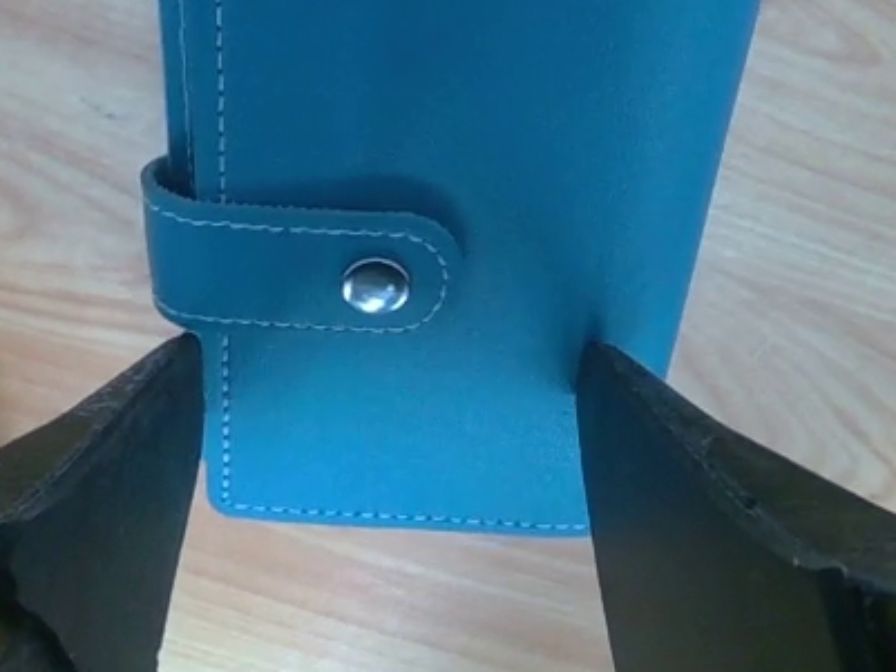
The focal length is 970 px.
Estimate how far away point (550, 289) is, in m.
0.14
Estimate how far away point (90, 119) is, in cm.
14.9
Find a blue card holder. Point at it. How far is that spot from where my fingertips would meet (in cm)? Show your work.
Where the fingertips would meet: at (390, 362), depth ≈ 14.9 cm
Blue card holder: at (456, 50), depth ≈ 12.1 cm
Ahead = object depth - fingertip depth = 12.1 - 14.9 = -2.8 cm
Right of the fingertips ≈ 0.9 cm
Down from the fingertips ≈ -4.2 cm
Distance = √(ahead² + right² + down²) = √((-2.8)² + 0.9² + (-4.2)²) = 5.1 cm
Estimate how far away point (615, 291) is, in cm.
13.7
